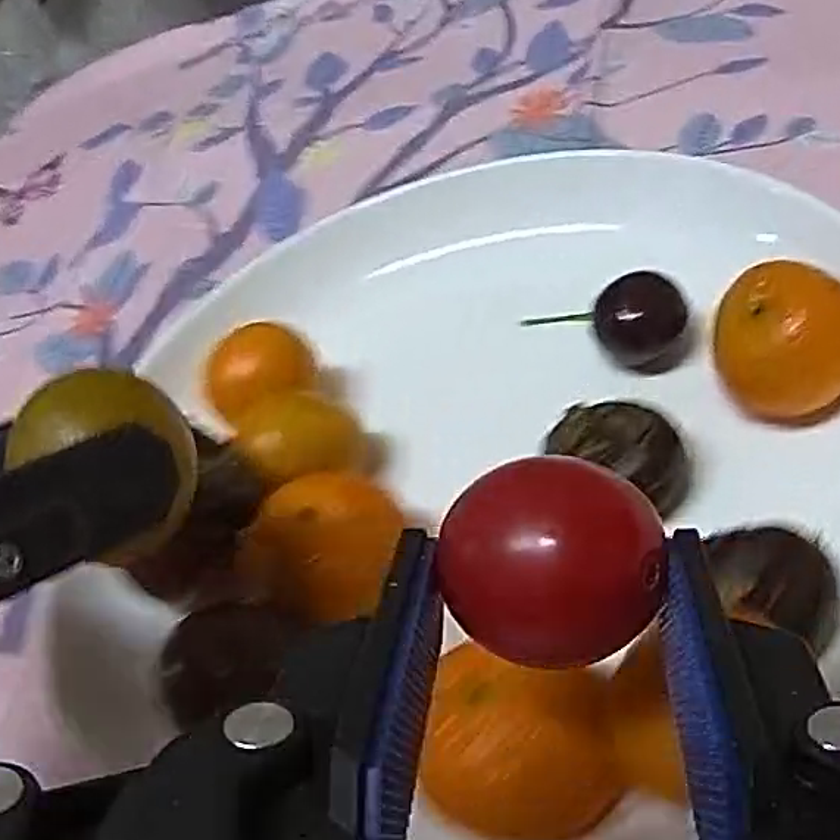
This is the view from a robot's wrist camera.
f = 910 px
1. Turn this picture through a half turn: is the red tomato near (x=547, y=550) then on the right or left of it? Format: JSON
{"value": "left"}
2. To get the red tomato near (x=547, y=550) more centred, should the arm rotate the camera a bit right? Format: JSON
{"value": "yes"}
